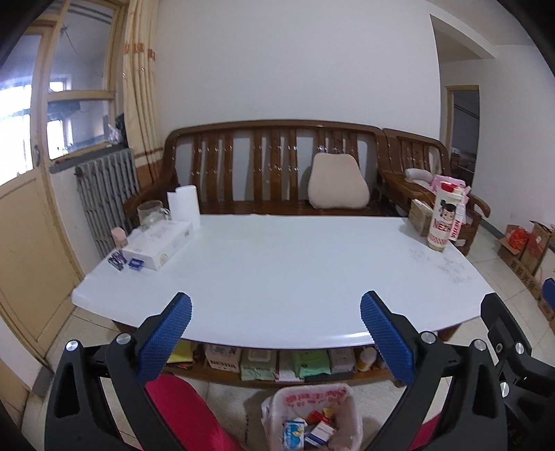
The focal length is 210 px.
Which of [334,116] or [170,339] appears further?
[334,116]

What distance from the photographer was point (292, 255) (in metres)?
0.505

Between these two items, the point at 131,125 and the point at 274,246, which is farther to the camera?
the point at 131,125

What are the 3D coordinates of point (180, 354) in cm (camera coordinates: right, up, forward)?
(-27.6, -35.4, 50.2)

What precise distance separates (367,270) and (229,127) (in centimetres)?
135.2

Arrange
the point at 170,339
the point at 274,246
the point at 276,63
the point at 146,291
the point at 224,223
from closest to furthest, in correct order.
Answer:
the point at 170,339 → the point at 146,291 → the point at 274,246 → the point at 224,223 → the point at 276,63

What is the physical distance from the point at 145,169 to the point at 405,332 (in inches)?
60.60

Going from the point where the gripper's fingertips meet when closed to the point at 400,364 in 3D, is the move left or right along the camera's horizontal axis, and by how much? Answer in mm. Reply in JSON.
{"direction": "right", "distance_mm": 50}

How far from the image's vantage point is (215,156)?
1440mm

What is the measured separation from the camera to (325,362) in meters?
0.521

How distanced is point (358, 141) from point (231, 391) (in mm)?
1701

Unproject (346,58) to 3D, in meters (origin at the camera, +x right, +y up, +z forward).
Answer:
(0.531, 1.312, 1.132)

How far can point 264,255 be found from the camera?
507 mm

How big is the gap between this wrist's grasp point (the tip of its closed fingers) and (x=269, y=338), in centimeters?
21.8

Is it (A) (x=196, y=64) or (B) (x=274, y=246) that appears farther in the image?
(A) (x=196, y=64)

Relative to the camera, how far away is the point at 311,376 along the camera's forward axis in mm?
512

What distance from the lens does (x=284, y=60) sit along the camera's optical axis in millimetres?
1167

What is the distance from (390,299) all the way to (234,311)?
0.968 ft

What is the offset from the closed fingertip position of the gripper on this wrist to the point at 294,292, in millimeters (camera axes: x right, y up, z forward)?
(36, -78, 264)

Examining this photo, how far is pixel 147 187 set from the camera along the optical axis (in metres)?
1.140

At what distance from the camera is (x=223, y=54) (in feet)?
3.702

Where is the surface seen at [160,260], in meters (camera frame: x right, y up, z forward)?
(-0.275, -0.064, 0.453)

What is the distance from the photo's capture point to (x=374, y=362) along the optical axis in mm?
538

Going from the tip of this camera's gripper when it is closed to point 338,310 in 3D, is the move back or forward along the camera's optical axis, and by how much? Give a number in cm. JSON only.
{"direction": "forward", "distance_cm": 21.7}

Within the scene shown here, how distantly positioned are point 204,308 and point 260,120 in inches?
54.66

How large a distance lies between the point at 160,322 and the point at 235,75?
1.662 metres

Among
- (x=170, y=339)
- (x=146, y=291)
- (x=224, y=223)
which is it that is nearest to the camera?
(x=170, y=339)
